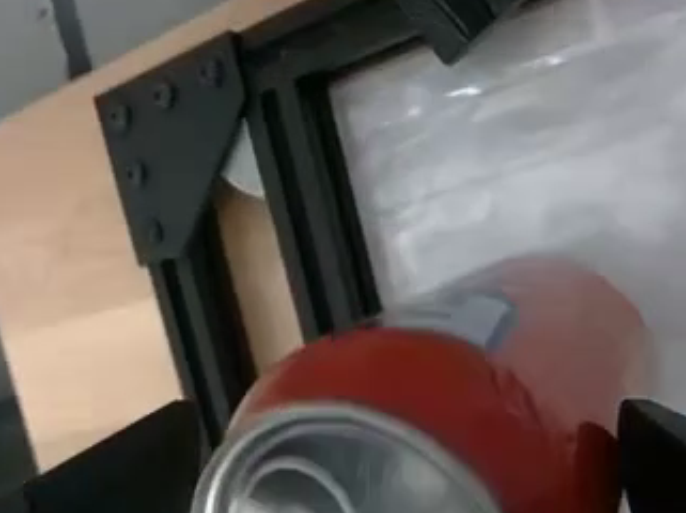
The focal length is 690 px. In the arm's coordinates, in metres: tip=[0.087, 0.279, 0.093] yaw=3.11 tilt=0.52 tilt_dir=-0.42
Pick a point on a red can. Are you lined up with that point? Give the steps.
Red can: pixel (428, 499)
Spot straight below the gripper: (401, 430)
Offset right in the picture ~ 0.011 m
Offset up in the picture ~ -0.003 m
Picture right, in the arm's axes = (cos(yaw), sin(yaw)) = (cos(3.11), sin(3.11)) = (-1.000, 0.032)
Picture up, in the arm's axes = (-sin(yaw), cos(yaw)) = (-0.032, -1.000)
Move = offset right * picture right + offset up * picture up = 0.011 * (-1.000, 0.032) + (-0.003) * (-0.032, -1.000) = (-0.011, 0.003) m
New position = tip + move = (0.087, 0.279) + (-0.011, 0.003) = (0.076, 0.282) m
Length of the move = sqrt((-0.011)**2 + 0.003**2) = 0.011 m
Lined up (within 0.02 m)? 0.011 < 0.02, so yes
